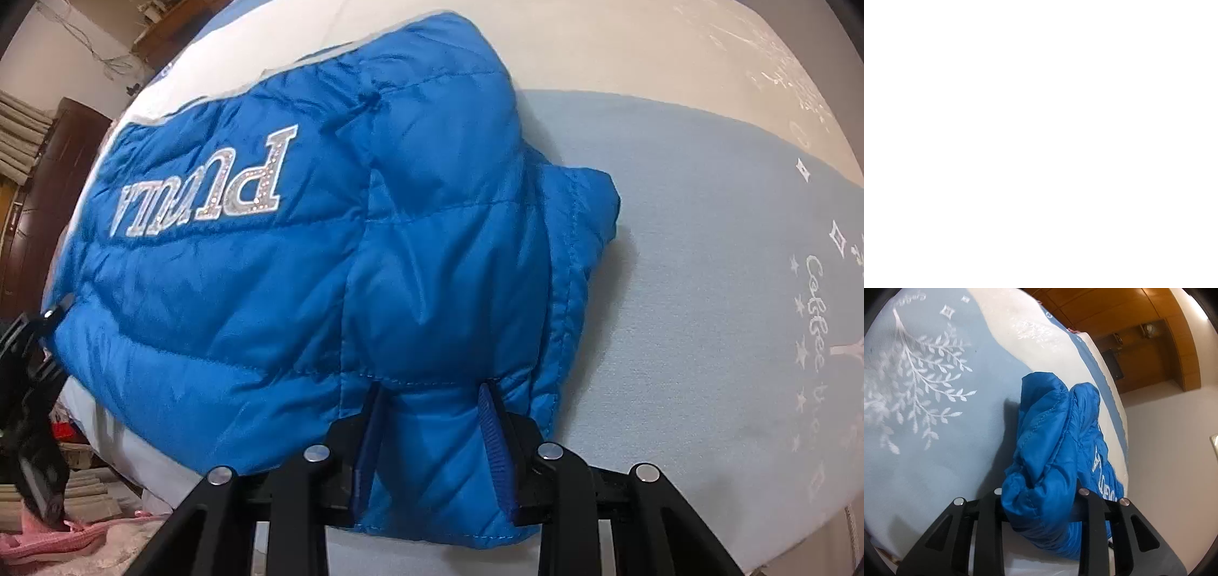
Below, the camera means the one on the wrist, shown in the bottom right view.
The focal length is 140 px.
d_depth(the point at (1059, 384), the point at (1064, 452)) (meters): 0.03
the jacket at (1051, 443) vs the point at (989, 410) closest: jacket at (1051, 443)
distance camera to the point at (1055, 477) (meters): 0.08
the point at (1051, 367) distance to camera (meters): 0.31
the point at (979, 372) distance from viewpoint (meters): 0.17
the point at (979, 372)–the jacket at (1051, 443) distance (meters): 0.16
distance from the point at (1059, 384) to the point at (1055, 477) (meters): 0.09
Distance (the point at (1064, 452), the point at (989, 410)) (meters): 0.13
